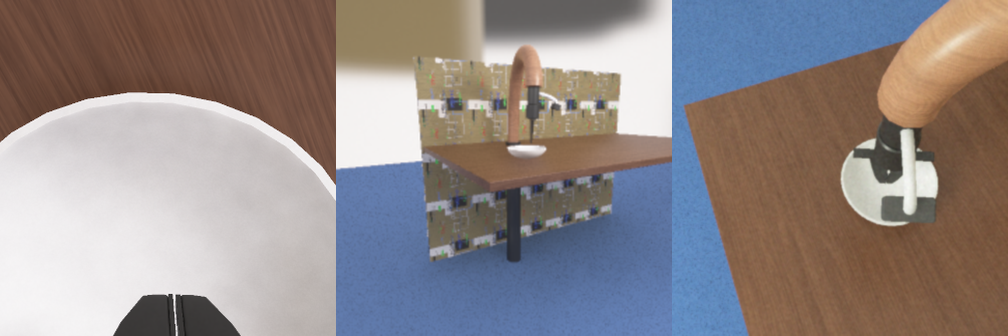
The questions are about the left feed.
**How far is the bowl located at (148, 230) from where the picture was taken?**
Depth: 214 millimeters.

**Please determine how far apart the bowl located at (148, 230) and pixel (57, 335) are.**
It's about 67 millimeters.

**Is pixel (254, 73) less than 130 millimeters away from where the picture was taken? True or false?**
false

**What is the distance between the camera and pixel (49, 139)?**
179 millimeters or so.

